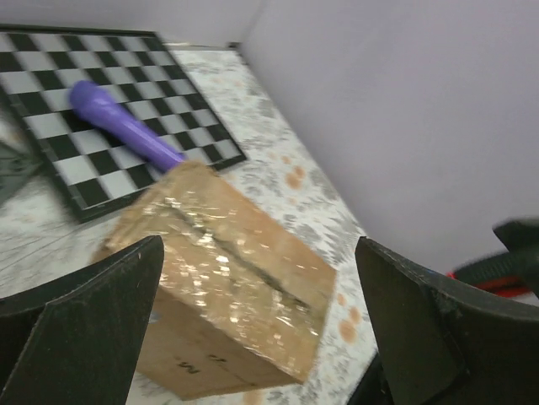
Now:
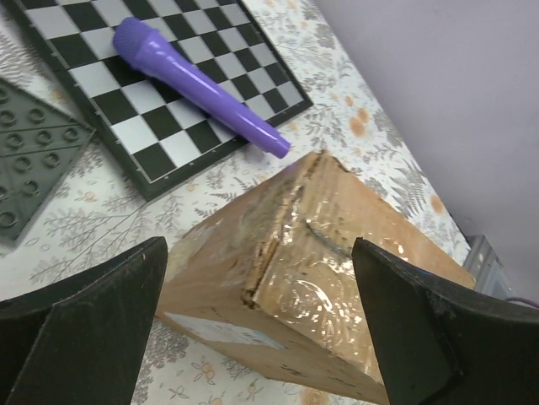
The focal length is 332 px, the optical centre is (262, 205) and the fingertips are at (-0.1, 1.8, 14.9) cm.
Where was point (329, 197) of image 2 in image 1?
[195, 190]
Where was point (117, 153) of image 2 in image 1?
[57, 183]
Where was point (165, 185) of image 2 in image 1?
[98, 212]
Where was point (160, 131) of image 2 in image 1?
[100, 168]
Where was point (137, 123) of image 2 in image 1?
[80, 161]
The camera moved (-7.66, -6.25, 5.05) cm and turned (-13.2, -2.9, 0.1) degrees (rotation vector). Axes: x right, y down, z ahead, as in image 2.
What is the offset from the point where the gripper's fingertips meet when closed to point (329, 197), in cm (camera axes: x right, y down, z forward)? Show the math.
Match in image 1: (195, 190)
Lens distortion: small
Corrected for the turn = (195, 190) rotated by (13.2, 2.9, -0.1) degrees = (210, 112)
Parallax in x = 210 - 329 = -119 px
Pixels from centre = 210 - 262 = -52 px
Depth = (focal length · move right - pixels from centre · move ahead) / parallax = (332 · (-7.66) - (-52) · 5.05) / (-119) = (-2543.12 - (-262.6)) / (-119) = -2280.52 / (-119) = 19.2 cm
Right of the camera = (x - centre x) · depth / focal length = (329 - 262) · 19.2 / 332 = 3.9 cm
Down from the camera = (y - centre y) · depth / focal length = (197 - 205) · 19.2 / 332 = -0.5 cm
Offset = (right, down, depth) - fingertips = (3.9, -0.5, 19.2) - (-0.1, 1.8, 14.9) = (4.0, -2.3, 4.3) cm
Between the fingers? no
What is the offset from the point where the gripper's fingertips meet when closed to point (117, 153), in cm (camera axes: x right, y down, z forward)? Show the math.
Match in image 1: (57, 183)
Lens distortion: small
Corrected for the turn = (57, 183) rotated by (13.2, 2.9, -0.1) degrees = (71, 106)
Parallax in y = 106 - 153 = -47 px
Pixels from centre = 106 - 205 = -99 px
Depth = (focal length · move down - pixels from centre · move ahead) / parallax = (332 · (-6.25) - (-99) · 5.05) / (-47) = (-2075 - (-499.95)) / (-47) = -1575.05 / (-47) = 33.5 cm
Right of the camera ≈ -14.9 cm
Down from the camera ≈ -5.3 cm
Offset = (right, down, depth) - fingertips = (-14.9, -5.3, 33.5) - (-0.1, 1.8, 14.9) = (-14.8, -7.1, 18.6) cm
Between the fingers? no
